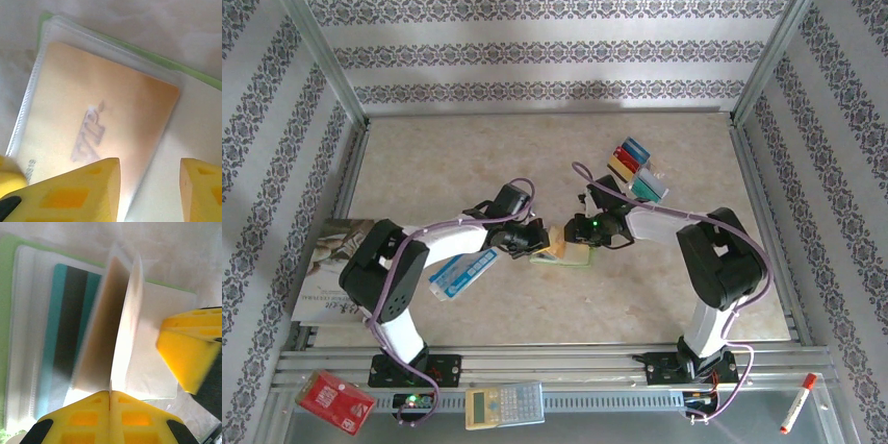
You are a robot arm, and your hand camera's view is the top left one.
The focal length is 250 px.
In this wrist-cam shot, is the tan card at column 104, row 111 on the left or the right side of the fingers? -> left
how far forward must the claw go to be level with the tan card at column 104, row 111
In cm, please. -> 3.4
